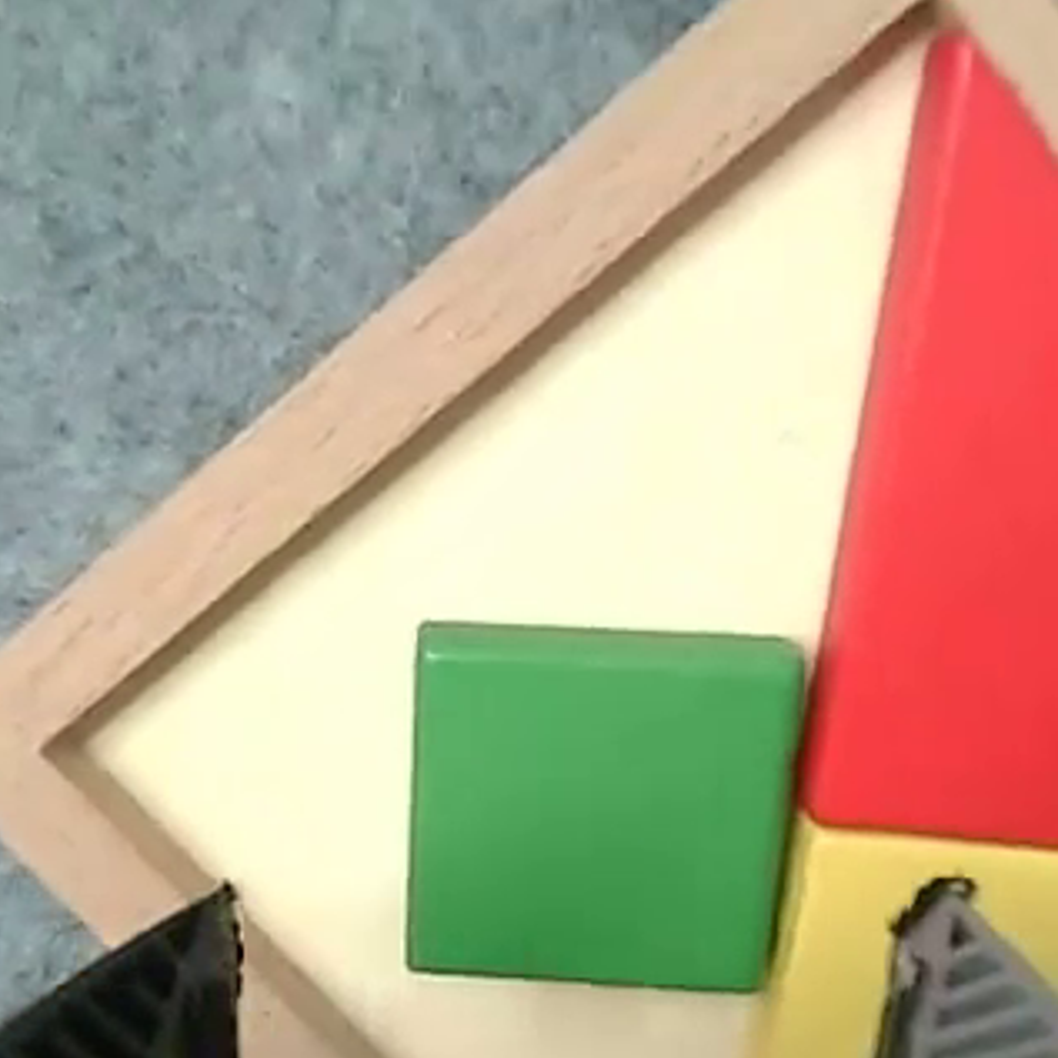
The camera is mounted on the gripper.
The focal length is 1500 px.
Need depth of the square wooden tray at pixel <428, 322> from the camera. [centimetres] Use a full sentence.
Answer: The distance between the lens and the square wooden tray at pixel <428, 322> is 13.0 cm.
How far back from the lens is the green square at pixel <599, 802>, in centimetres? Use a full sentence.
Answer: The depth of the green square at pixel <599, 802> is 14.3 cm.
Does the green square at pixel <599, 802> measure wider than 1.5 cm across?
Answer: Yes.
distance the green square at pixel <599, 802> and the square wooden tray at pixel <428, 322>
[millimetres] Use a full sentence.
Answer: A straight line from the green square at pixel <599, 802> to the square wooden tray at pixel <428, 322> would be 47 mm long.
